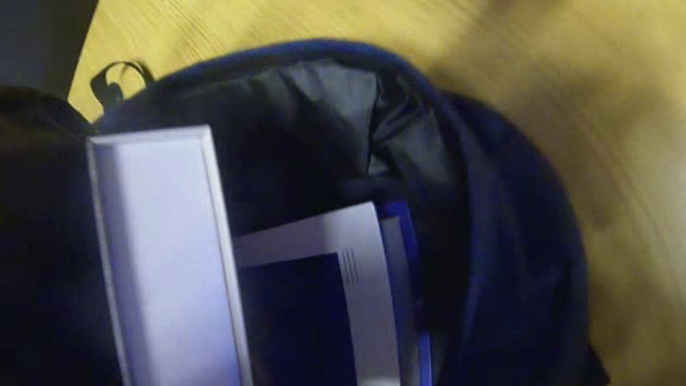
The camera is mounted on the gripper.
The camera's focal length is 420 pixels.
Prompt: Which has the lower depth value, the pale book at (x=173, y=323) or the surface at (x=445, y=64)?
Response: The pale book at (x=173, y=323) is the nearer one.

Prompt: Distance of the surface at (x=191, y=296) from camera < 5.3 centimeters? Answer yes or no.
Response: No.

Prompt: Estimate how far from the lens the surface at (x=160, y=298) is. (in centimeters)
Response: It's roughly 8 centimeters from the lens.

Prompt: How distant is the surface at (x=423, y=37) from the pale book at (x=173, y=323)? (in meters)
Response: I get 0.18 meters.

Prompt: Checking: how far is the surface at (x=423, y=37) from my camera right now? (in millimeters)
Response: Estimated at 191 millimeters.

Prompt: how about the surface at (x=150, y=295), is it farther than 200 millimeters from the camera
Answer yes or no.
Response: No.

